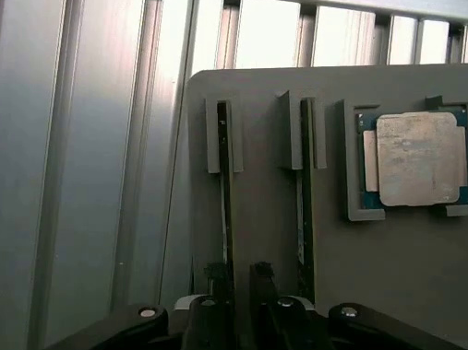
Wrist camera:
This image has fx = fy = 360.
From the camera's own point of view, is the processor chip seen at x=414, y=156 toward its right or left?
Answer:
right
If the processor chip seen at x=414, y=156 were pushed sideways toward the image's nearest edge, would it go right or left?
Answer:
right
